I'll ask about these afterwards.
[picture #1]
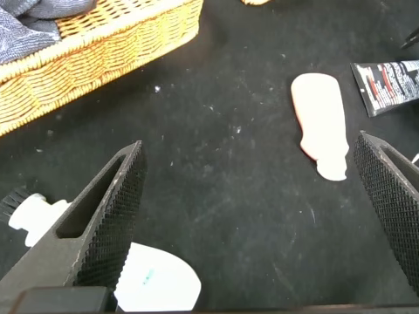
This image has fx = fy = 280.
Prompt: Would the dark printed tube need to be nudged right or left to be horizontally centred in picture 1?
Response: Left

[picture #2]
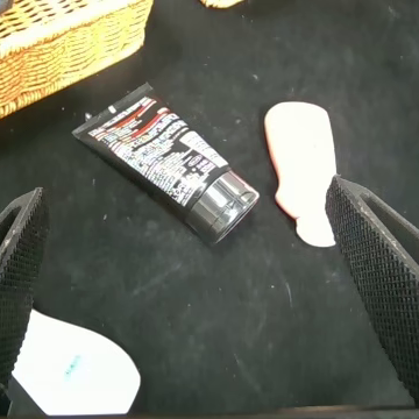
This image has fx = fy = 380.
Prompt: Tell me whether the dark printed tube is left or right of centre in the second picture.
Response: Left

